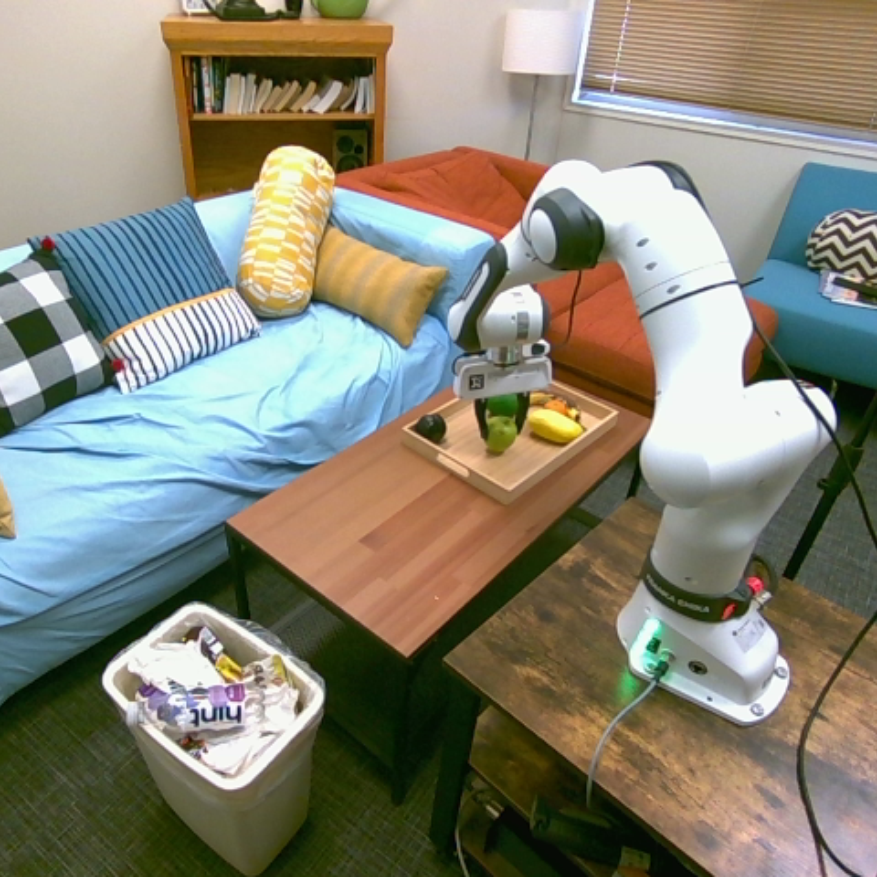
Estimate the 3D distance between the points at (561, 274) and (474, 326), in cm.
18.4
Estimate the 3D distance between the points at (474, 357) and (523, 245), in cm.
35.0
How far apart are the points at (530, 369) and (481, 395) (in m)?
0.111
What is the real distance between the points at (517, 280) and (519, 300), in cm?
15.1
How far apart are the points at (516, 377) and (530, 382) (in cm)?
3.5
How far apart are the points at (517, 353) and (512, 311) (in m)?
0.145
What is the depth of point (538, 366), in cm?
144.4
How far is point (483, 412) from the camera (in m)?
1.463
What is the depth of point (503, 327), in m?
1.265
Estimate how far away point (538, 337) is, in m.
1.292
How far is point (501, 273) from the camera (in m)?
1.126
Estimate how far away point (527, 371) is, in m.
1.443
